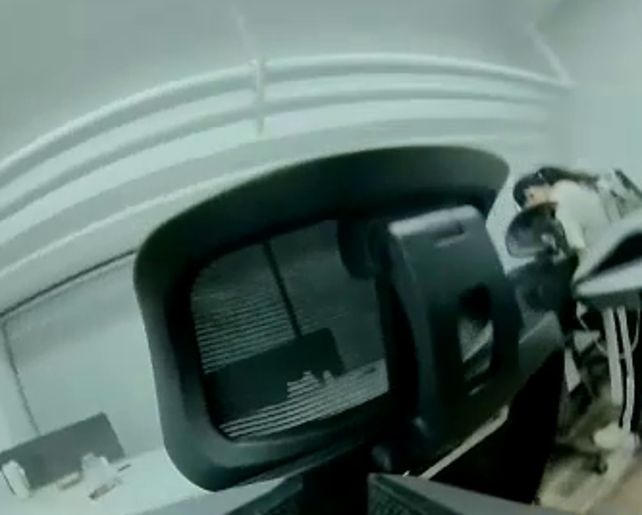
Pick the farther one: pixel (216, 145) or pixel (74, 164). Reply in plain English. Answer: Pixel (216, 145) is the more distant one.
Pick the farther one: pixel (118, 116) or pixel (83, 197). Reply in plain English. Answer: Pixel (83, 197) is the more distant one.
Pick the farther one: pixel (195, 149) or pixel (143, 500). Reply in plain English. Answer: Pixel (195, 149) is the more distant one.
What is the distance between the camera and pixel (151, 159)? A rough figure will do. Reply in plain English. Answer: Approximately 1277 mm.
